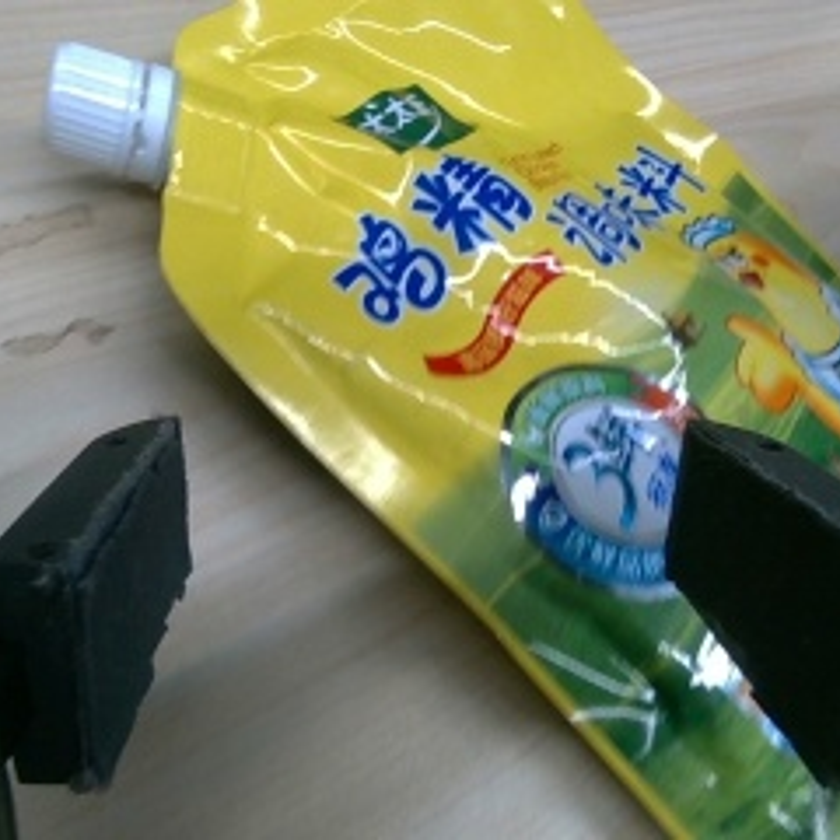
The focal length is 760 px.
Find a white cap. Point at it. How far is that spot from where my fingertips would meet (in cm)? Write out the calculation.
Where the fingertips would meet: pixel (429, 470), depth ≈ 11.4 cm
White cap: pixel (110, 106), depth ≈ 13.5 cm
Ahead = object depth − fingertip depth = 13.5 − 11.4 = 2.1 cm
Right of the fingertips ≈ -5.5 cm
Down from the fingertips ≈ -6.3 cm
Distance = √(ahead² + right² + down²) = √(2.1² + (-5.5)² + (-6.3)²) = 8.6 cm
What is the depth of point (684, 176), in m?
0.181
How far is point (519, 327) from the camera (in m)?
0.141
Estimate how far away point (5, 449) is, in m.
0.130
